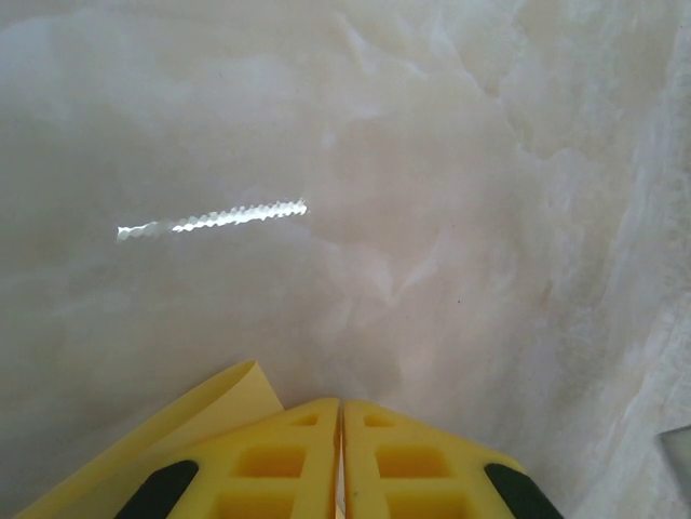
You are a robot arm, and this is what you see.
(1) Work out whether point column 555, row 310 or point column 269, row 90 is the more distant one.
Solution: Point column 555, row 310.
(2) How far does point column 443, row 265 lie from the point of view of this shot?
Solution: Approx. 111 millimeters.
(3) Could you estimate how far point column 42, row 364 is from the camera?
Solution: Approx. 60 millimeters.
